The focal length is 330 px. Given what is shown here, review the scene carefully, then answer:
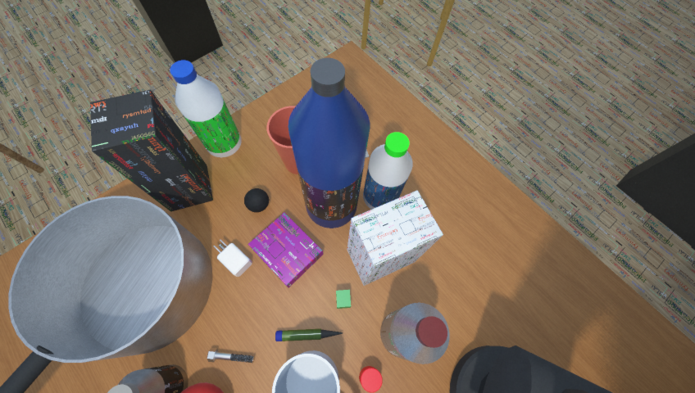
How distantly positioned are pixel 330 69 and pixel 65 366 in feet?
1.78

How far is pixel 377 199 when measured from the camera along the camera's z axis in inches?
20.69

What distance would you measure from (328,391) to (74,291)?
395 mm

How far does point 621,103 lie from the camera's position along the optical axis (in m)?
1.79

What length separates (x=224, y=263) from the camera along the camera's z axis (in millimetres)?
504

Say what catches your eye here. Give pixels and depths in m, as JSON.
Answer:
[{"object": "bottle", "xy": [205, 110], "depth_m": 0.487}, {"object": "box", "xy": [391, 237], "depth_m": 0.391}]

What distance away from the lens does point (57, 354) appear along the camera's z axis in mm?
384

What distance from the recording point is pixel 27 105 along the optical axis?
5.457 ft

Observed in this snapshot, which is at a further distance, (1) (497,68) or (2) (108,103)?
(1) (497,68)

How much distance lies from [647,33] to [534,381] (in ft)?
8.56

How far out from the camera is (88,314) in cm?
49.0

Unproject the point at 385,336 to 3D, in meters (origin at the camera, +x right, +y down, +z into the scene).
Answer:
(0.051, 0.187, 0.445)

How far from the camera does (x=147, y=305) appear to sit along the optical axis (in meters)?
0.50

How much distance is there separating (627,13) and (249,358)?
2.81 metres

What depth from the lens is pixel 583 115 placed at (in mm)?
1752

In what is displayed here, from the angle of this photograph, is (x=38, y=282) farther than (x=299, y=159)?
Yes

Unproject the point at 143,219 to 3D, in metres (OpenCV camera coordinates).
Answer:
(-0.314, 0.035, 0.516)
